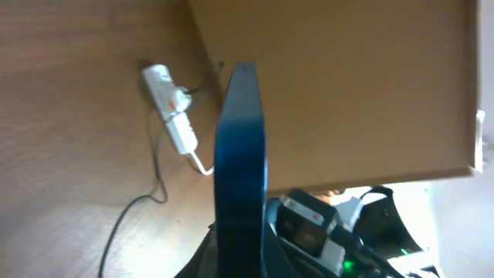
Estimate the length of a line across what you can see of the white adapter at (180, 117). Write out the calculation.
True size ≈ 30.3 cm
Opposite edges: (157, 65), (207, 174)
Apparent size = √((207 - 157)² + (174 - 65)²) = 120 px
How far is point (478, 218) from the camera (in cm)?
241.5
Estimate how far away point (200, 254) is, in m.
0.066
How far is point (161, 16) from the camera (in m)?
0.646
